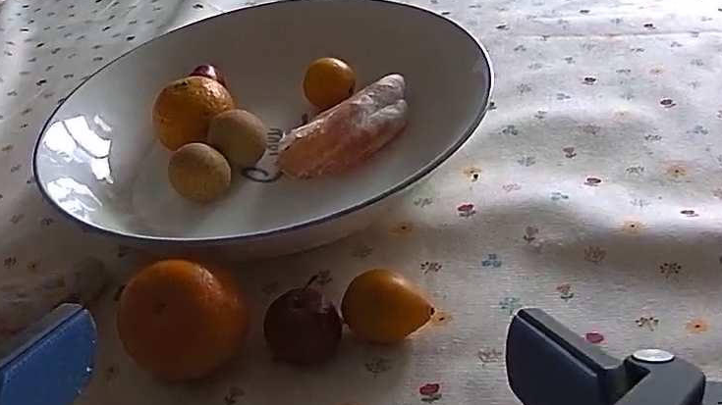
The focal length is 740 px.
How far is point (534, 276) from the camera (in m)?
0.248
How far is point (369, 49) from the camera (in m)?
0.374
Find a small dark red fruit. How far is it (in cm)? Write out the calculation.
Pixel: (301, 327)
Edge pixels: (285, 293), (321, 365)
Apparent span = √((321 - 285)² + (365 - 293)²) = 80 px
Actual span ≈ 2.6 cm
Depth = focal length × actual span / apparent span = 740 × 2.6 / 80 = 24.1 cm
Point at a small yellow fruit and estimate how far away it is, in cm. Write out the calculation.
Pixel: (384, 304)
Edge pixels: (353, 278), (410, 335)
Apparent span = √((410 - 353)² + (335 - 278)²) = 81 px
Actual span ≈ 2.7 cm
Depth = focal length × actual span / apparent span = 740 × 2.7 / 81 = 24.7 cm
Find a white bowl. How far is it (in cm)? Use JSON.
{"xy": [436, 52], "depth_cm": 34.3}
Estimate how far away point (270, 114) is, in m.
0.369
